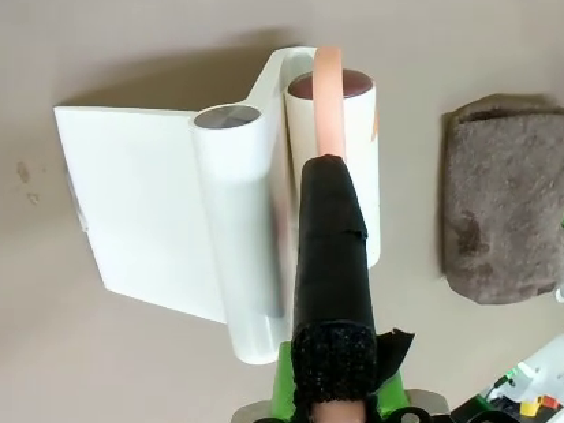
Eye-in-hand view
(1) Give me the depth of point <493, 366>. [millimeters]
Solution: 564 millimeters.
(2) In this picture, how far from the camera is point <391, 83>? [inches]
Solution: 11.7 inches.
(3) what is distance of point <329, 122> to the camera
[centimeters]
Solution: 18.9 centimeters.
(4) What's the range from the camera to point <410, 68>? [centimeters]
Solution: 29.9 centimeters.
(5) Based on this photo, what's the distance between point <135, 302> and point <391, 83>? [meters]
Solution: 0.203 meters.
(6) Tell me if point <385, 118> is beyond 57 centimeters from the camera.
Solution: No.
